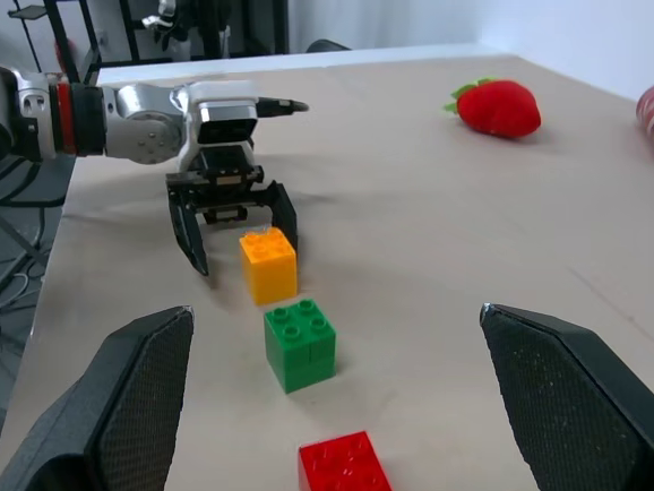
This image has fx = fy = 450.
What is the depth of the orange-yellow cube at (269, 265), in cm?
29.7
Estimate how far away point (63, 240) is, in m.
0.368
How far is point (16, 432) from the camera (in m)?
0.229
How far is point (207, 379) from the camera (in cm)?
25.4
